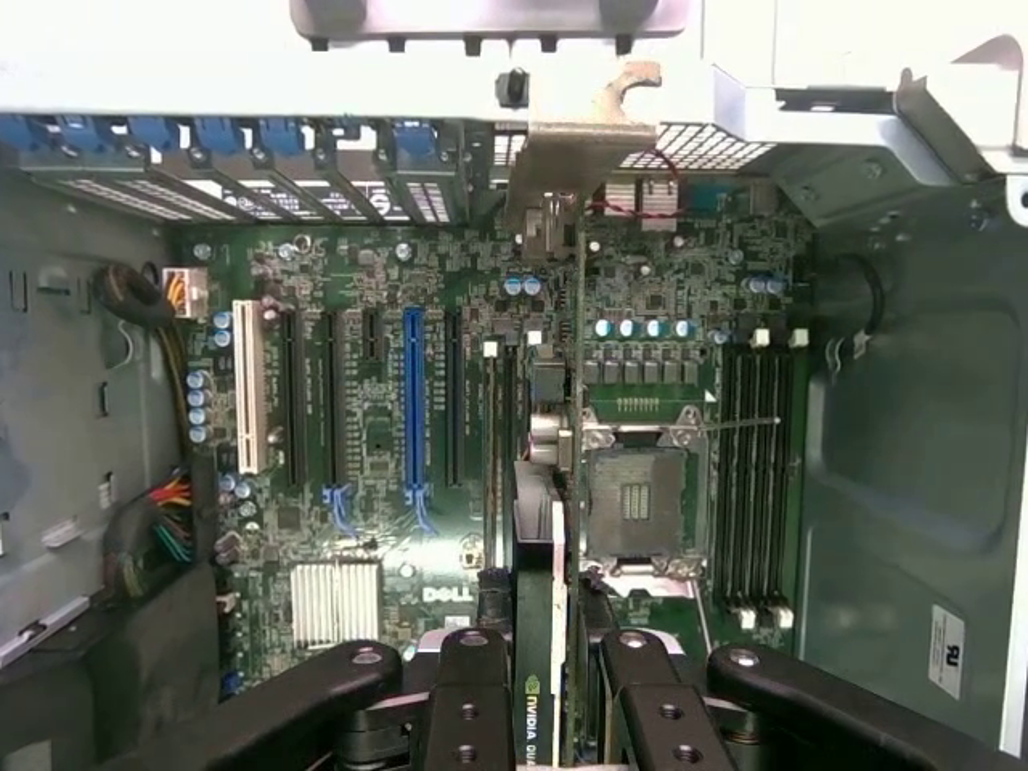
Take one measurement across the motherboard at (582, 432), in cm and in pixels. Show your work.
Physical size ≈ 30.8 cm
Edges: (212, 458), (802, 418)
Size in pixels = √((802 − 212)² + (458 − 418)²) = 591 px
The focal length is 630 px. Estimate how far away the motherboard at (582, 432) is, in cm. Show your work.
Distance from the camera = focal length × physical size / size in pixels = 630 × 30.8 / 591 = 32.8 cm
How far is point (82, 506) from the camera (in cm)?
24.9
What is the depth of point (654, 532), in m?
0.336
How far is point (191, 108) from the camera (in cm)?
16.7
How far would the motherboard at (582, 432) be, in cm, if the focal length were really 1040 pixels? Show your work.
Distance from the camera = focal length × physical size / size in pixels = 1040 × 30.8 / 591 = 54.2 cm
